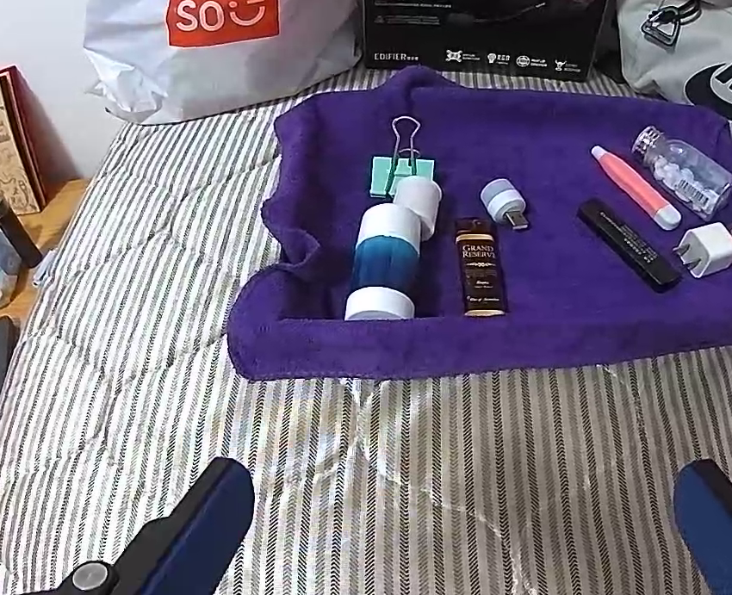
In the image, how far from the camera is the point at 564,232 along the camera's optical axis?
12.62 inches

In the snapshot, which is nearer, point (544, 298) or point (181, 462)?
point (181, 462)

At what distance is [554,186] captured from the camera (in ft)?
1.135

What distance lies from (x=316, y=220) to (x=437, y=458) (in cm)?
15.9

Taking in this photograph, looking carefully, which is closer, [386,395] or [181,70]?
[386,395]

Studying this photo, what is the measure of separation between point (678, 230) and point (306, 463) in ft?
0.927

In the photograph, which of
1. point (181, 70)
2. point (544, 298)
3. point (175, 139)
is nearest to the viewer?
point (544, 298)

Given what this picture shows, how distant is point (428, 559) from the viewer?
220mm

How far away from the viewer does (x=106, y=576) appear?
0.072m

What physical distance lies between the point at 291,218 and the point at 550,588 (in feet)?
0.776

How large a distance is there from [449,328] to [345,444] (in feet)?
0.256

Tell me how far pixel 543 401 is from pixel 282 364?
0.452 ft

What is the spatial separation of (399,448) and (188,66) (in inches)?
12.60

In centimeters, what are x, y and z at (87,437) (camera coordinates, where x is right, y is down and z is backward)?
(-16.5, 7.8, -27.0)

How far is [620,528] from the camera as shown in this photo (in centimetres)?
21.6

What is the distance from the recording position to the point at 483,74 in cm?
44.4

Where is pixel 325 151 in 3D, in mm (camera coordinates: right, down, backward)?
(-31, -101, -360)

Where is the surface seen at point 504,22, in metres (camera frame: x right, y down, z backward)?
(0.109, -0.237, -0.398)

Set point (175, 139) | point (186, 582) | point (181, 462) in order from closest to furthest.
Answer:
point (186, 582), point (181, 462), point (175, 139)

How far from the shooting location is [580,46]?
1.331 ft

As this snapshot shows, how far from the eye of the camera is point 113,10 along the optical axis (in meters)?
0.341

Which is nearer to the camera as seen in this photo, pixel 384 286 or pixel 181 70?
pixel 384 286

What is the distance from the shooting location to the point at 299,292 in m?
0.277
